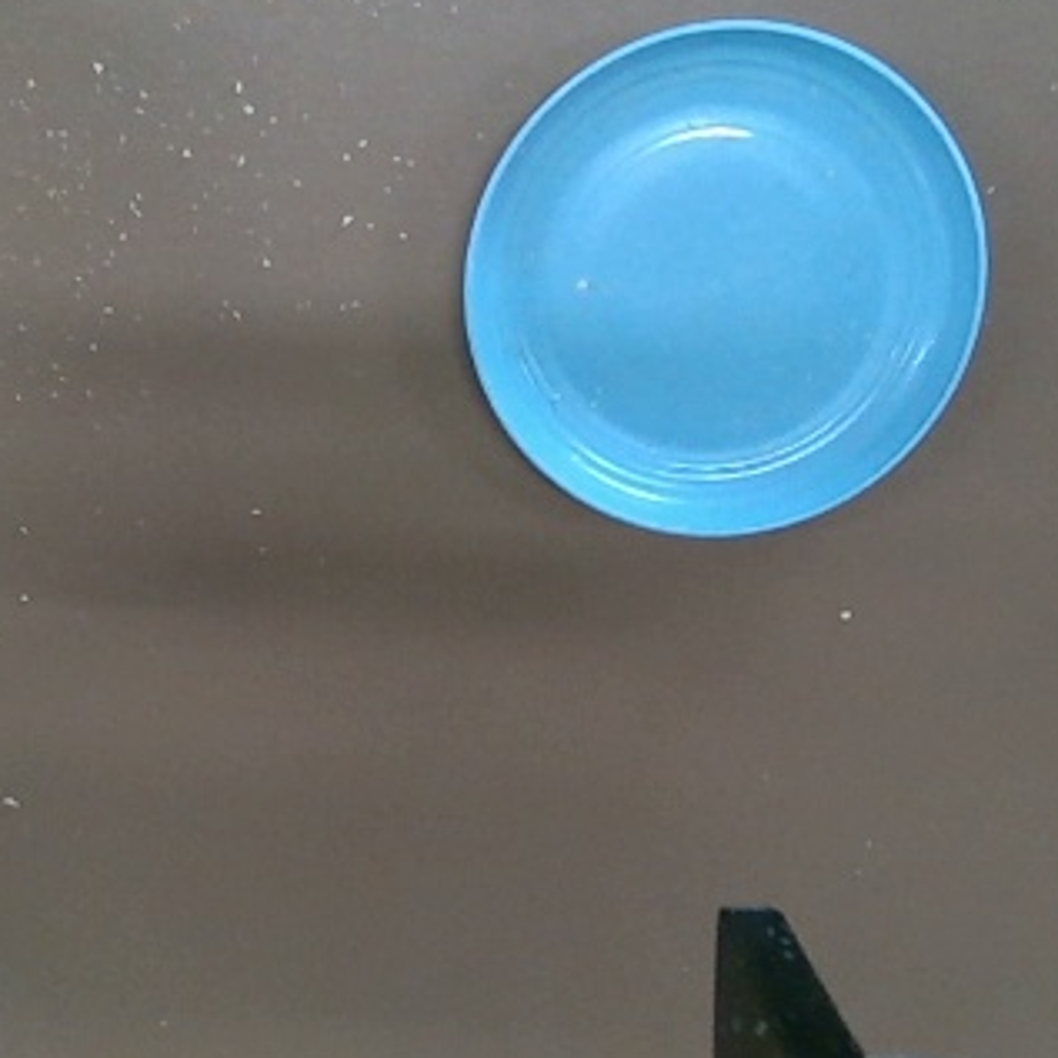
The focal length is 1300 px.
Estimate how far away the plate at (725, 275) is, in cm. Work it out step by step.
Actual size ≈ 19.9 cm
Edge pixels: (465, 278), (986, 278)
Apparent size = 986 - 465 = 521 px
Distance = focal length · actual size / apparent size = 1300 · 19.9 / 521 = 49.7 cm
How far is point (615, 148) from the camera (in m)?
0.49
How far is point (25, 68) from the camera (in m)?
0.49
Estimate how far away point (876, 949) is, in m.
0.60
